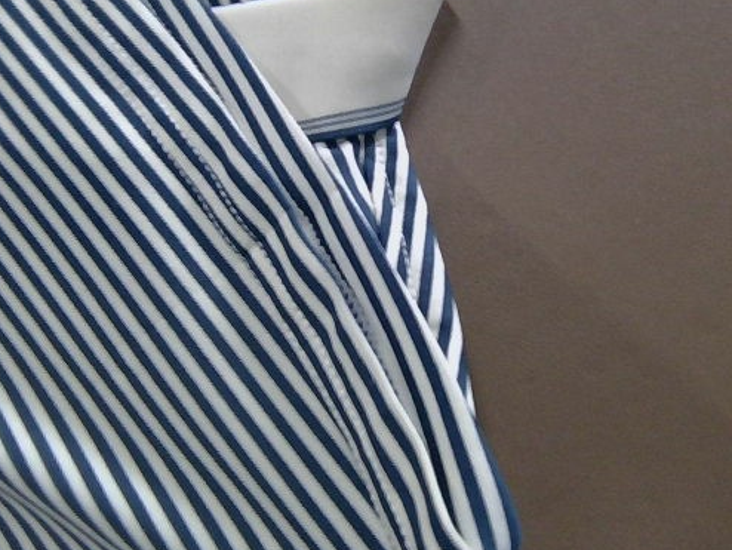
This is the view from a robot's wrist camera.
Measured from the camera, the point at x=282, y=362 is 6.8 in away.
The camera is separated from the point at x=82, y=288 by 7.0 in.
From the point at x=374, y=535 to the point at x=9, y=8 it is 6.5 in.
The scene depth at the point at x=439, y=335 is 7.1 in.
Measured in 3D, the distance from the point at x=417, y=504 to the point at x=323, y=535 is 1.0 in.
In the real scene, the point at x=439, y=335 and the point at x=82, y=288 are separated by 3.7 in, point to point.
